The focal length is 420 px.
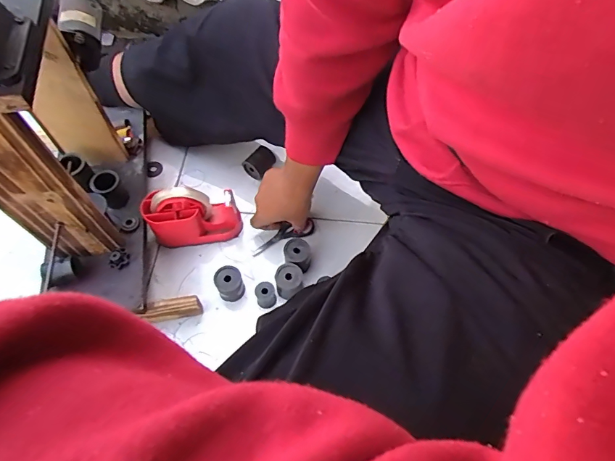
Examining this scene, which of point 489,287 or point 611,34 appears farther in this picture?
point 489,287

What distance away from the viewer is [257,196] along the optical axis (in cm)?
67.1

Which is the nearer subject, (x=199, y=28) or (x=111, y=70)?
(x=199, y=28)

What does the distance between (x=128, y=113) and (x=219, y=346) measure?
47.0cm

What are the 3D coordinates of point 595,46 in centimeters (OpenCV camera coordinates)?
(9.8, -6.3, 14.5)

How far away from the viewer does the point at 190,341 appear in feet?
2.149

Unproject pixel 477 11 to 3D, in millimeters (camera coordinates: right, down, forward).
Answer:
(74, -96, 185)

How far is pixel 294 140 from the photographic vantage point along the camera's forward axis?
1.768 feet

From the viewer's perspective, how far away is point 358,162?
50.3 cm

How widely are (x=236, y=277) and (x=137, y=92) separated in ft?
1.395

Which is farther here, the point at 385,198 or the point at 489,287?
the point at 385,198

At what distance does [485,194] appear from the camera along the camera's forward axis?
1.079 ft

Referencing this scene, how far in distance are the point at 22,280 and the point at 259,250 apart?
2.041 ft

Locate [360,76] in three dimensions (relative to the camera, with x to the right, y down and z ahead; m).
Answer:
(0.054, -0.157, 0.433)

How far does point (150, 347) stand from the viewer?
12.7 cm

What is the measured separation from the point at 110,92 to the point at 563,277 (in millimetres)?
821

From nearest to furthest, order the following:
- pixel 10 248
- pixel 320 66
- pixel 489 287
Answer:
pixel 489 287 < pixel 320 66 < pixel 10 248

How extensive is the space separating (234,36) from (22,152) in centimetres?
36.2

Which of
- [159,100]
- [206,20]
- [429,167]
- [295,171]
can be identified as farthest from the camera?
[159,100]

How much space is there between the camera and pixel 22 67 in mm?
392

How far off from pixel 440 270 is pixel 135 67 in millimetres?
730

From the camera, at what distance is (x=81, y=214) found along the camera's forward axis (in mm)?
548

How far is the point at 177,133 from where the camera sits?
773 millimetres
